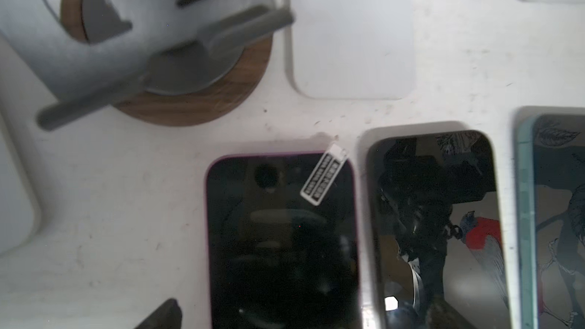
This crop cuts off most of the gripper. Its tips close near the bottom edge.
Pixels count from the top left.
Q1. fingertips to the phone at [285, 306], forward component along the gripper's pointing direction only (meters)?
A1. Roughly 0.015 m ahead of the tips.

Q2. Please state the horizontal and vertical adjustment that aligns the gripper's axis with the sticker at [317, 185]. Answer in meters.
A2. Go 0.008 m to the right and 0.027 m up.

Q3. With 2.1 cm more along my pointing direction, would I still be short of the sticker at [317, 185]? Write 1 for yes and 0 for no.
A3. 1

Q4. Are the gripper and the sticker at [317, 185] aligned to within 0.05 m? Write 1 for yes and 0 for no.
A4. 1

